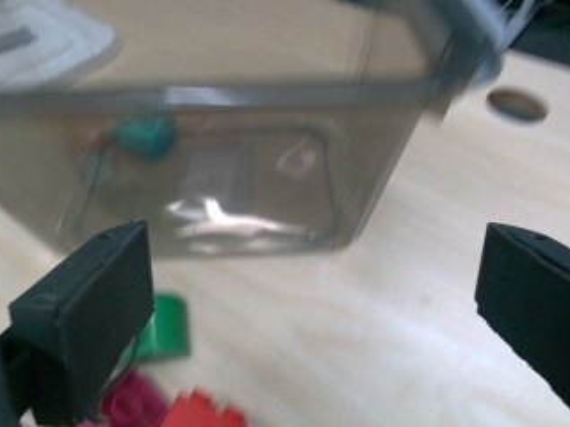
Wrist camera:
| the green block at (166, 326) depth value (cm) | 19.3 |
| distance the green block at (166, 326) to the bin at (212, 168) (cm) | 8.7 |
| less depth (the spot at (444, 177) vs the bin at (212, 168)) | bin at (212, 168) |
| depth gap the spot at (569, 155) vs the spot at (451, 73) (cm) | 16.7 |
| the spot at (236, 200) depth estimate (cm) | 18.6 |
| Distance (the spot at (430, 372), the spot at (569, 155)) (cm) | 21.6 |
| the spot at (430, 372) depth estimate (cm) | 19.9 |
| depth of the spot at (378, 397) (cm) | 19.1 |
